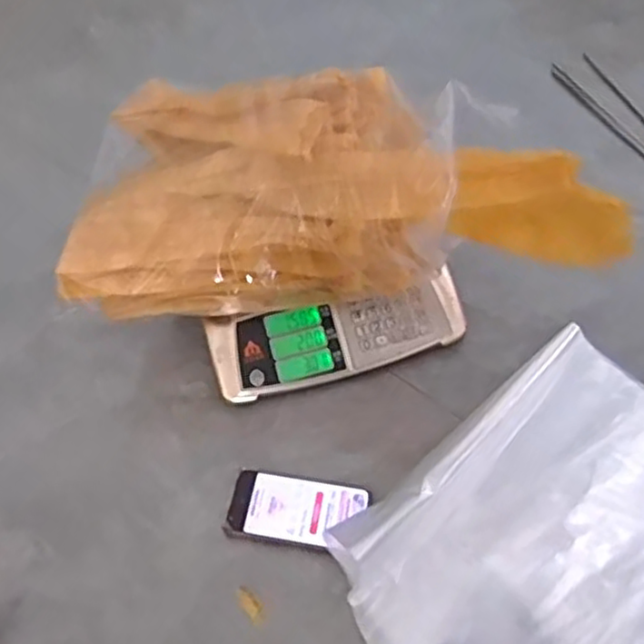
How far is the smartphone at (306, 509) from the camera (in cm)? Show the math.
Opposite edges: (234, 484), (368, 506)
Actual size across the view ≈ 15.8 cm
Size in the image = √((368 - 234)² + (506 - 484)²) = 136 px
Focal length ≈ 690 px
Depth = focal length × actual size / size in the image = 690 × 15.8 / 136 = 80.2 cm
